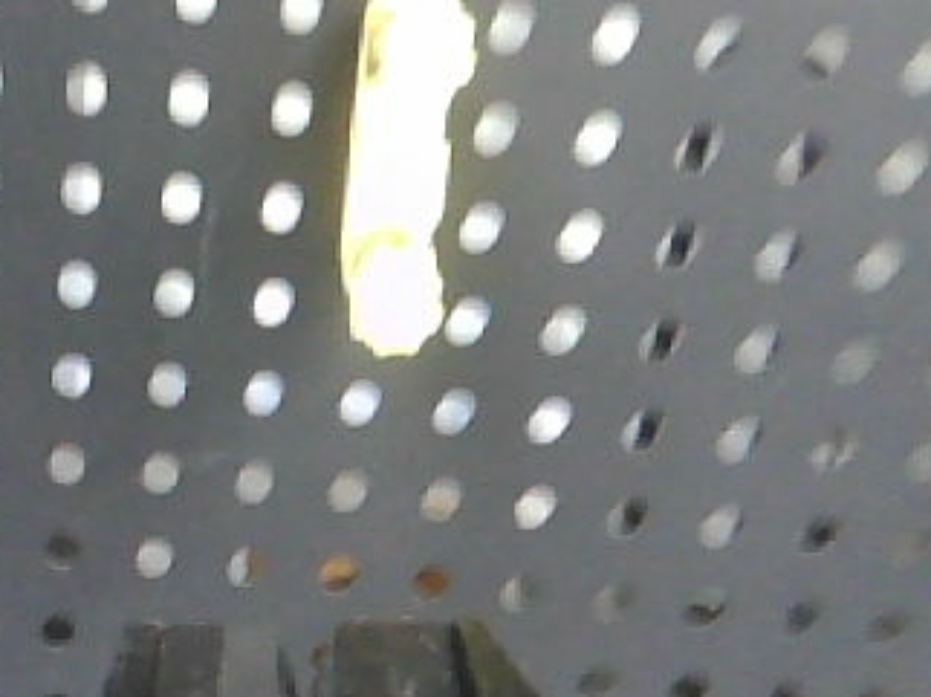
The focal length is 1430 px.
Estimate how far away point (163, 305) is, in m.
0.238
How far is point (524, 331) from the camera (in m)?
0.239
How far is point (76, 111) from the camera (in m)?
0.227
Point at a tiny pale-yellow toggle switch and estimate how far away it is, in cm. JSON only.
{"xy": [414, 62], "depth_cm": 21.3}
